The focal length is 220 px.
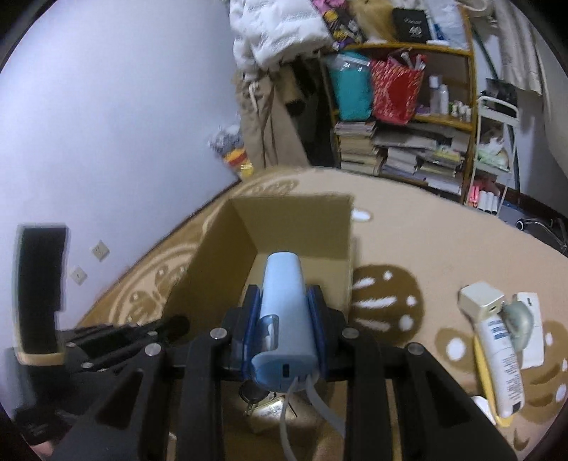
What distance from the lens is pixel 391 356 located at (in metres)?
0.065

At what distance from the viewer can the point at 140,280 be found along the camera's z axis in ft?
1.229

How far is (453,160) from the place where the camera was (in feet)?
2.268

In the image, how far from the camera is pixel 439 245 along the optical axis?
0.258 m

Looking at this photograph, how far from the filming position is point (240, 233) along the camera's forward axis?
0.272 m

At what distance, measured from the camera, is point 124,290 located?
0.363 metres

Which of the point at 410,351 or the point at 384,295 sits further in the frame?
the point at 384,295

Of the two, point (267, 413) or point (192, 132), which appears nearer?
point (267, 413)

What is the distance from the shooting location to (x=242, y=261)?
280 mm

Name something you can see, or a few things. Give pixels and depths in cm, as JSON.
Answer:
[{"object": "light-blue power bank", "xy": [284, 319], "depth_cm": 9.0}]

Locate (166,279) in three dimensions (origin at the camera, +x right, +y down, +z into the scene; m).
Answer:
(-0.213, 0.081, 0.358)

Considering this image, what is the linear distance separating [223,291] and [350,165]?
100.0 centimetres

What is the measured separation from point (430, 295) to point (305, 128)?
1086 millimetres

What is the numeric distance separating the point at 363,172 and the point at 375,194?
0.735 m

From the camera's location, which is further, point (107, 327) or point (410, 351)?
point (107, 327)

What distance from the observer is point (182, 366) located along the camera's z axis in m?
0.062

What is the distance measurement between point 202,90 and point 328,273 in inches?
47.05

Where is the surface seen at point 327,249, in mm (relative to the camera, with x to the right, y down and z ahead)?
(57, 17, 273)
